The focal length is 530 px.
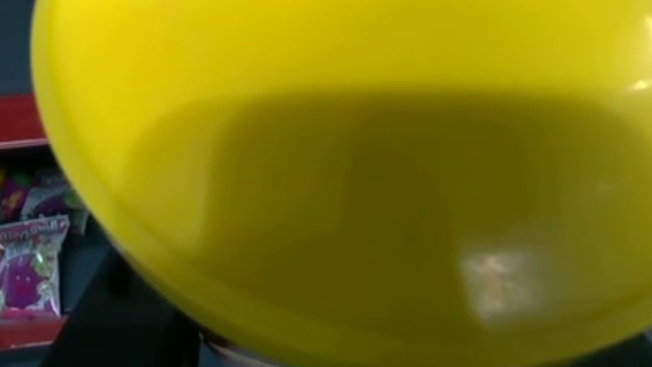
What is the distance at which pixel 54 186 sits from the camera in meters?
0.786

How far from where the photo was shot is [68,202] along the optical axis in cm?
76.2

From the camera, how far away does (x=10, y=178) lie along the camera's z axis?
2.576 feet

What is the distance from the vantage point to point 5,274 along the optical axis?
0.683m

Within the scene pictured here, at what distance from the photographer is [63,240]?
71.0cm

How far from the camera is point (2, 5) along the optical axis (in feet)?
1.361
